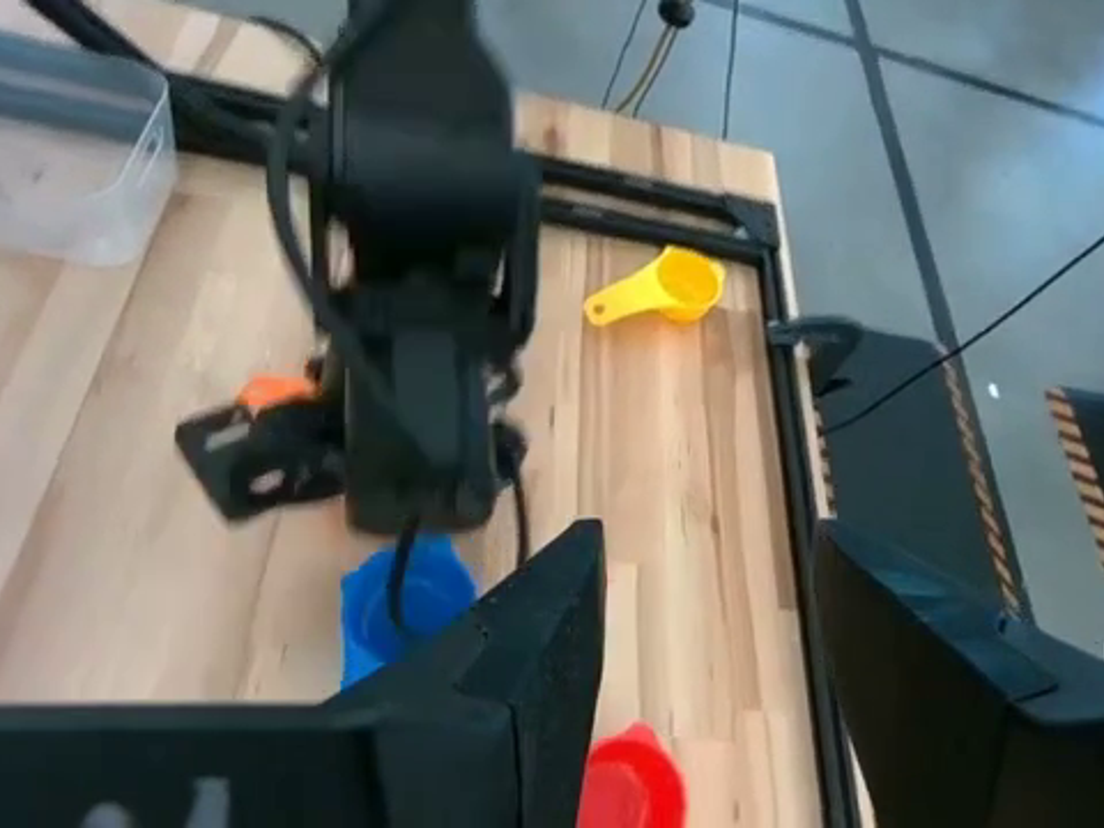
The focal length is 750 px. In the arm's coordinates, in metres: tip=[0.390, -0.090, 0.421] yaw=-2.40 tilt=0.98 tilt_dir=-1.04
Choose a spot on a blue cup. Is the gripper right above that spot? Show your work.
Blue cup: pixel (435, 596)
Going straight down, the gripper lands at: (449, 822)
Offset right in the image ≈ -0.030 m
Offset up in the image ≈ 0.130 m
Image right, in the arm's axes = (cos(yaw), sin(yaw)) = (cos(-2.40), sin(-2.40)) = (-0.737, -0.675)
Image up, in the arm's axes = (-sin(yaw), cos(yaw)) = (0.675, -0.737)
Move = offset right × image right + offset up × image up = -0.030 × (-0.737, -0.675) + 0.130 × (0.675, -0.737) = (0.110, -0.076) m
Target = tip + move = (0.390, -0.090) + (0.110, -0.076) = (0.500, -0.166) m
Distance to move = √(0.110² + (-0.076)²) = 0.134 m
Lined up (within 0.02 m)? 0.134 ≥ 0.02, so no
